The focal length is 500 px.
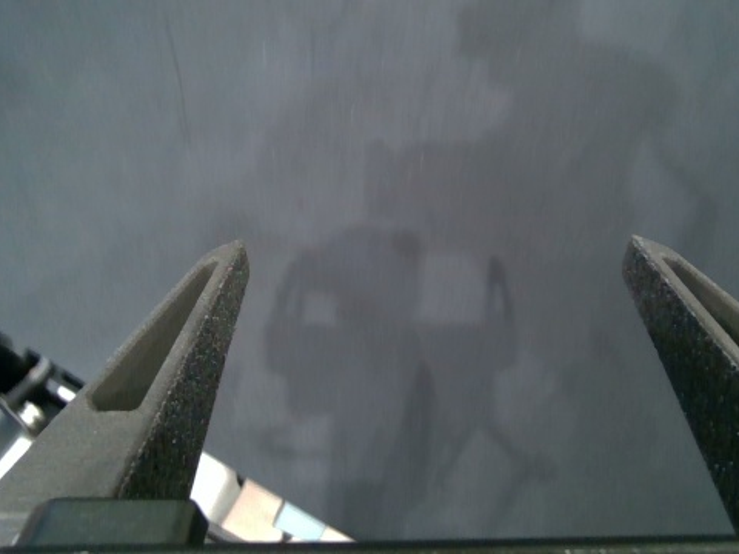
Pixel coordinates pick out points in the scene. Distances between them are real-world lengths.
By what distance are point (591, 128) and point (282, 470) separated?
0.237 metres

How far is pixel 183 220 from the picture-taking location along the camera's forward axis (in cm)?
25.3

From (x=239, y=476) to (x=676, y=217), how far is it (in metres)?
0.268

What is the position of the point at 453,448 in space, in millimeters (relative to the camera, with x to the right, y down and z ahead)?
(45, 91, 263)

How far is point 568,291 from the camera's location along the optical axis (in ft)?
0.830

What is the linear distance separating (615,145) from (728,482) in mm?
201

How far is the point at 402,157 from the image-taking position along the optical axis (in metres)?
0.248

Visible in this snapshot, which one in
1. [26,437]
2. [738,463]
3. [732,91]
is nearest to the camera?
[738,463]

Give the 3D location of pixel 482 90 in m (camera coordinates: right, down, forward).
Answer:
(0.056, -0.092, 0.243)

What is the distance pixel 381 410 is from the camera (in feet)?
0.858

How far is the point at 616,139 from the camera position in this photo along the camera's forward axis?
0.245 meters

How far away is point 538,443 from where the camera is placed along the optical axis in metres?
0.262

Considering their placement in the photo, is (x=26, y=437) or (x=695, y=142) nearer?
(x=695, y=142)

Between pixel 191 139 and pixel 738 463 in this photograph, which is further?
pixel 191 139

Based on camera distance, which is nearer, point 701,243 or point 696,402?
point 696,402

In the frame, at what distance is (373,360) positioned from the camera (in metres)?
0.259

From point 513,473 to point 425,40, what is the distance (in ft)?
0.744

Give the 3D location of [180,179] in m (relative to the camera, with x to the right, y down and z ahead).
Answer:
(-0.093, -0.048, 0.251)

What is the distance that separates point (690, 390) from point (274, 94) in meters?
0.217

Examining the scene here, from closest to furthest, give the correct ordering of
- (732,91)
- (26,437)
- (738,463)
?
(738,463), (732,91), (26,437)

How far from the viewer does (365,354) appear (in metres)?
0.258

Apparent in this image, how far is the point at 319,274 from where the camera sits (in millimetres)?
255

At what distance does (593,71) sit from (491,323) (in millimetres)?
136
